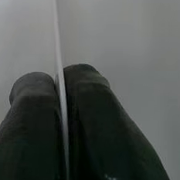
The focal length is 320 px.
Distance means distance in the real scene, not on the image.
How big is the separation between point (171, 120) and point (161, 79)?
1.5cm

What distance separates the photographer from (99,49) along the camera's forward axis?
0.12m

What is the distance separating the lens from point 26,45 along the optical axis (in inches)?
4.73

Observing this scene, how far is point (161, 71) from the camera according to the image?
0.400 ft

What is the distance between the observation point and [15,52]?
0.12 metres

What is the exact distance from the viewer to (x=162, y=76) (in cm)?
12.1

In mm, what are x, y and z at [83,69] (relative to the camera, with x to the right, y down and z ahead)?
(-2, -6, 89)

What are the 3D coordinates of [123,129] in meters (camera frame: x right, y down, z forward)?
(0.007, 0.008, 0.068)

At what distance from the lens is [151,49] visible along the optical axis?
0.407 feet

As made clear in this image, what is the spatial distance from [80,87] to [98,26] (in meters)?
0.06

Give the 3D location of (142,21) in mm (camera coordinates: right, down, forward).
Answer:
(20, -27, 128)

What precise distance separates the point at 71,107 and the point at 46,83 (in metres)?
0.01

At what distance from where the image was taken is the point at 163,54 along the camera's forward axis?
124 mm

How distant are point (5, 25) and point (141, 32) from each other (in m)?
0.05

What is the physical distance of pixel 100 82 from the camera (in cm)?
8.2

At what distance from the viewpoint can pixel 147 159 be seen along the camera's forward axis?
0.07m
